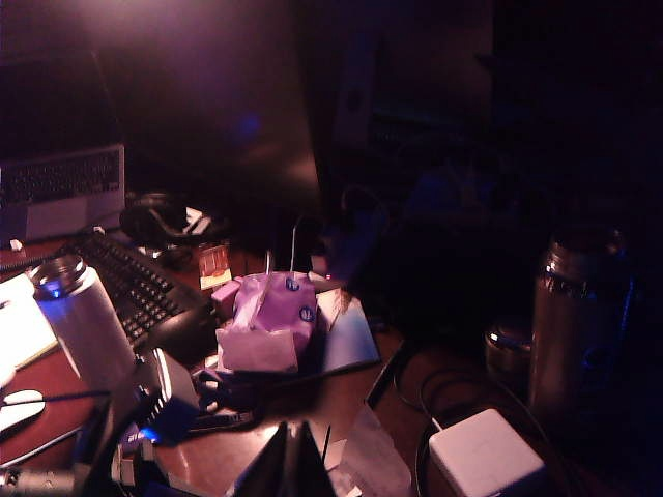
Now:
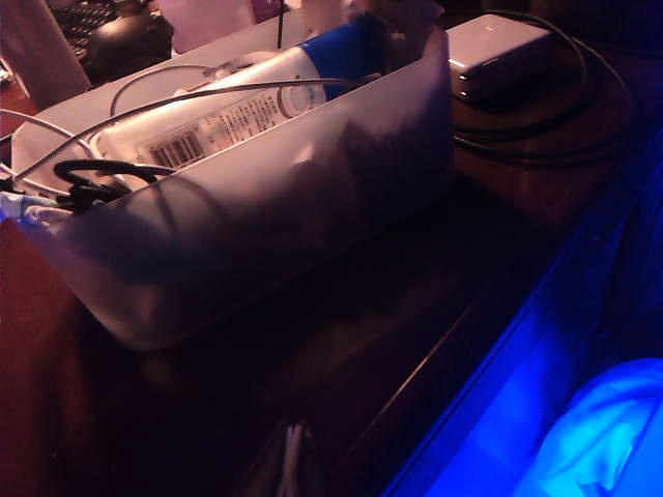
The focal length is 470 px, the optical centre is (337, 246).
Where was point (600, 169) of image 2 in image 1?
out of view
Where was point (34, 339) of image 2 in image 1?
out of view
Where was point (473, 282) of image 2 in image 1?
out of view
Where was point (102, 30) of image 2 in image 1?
[161, 328]
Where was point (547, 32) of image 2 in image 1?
[540, 462]
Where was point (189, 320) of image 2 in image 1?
out of view
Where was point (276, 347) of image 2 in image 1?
out of view
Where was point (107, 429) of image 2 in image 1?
out of view
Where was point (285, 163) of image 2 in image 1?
out of view
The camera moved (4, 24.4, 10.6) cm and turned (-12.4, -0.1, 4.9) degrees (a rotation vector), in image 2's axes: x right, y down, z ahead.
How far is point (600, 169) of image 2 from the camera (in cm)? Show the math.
Same point in image 1: out of view, so can't triangulate
Depth by eye ≈ 27.4 cm
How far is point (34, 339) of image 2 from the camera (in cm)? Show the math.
Same point in image 1: out of view, so can't triangulate
Depth by eye ≈ 26.7 cm
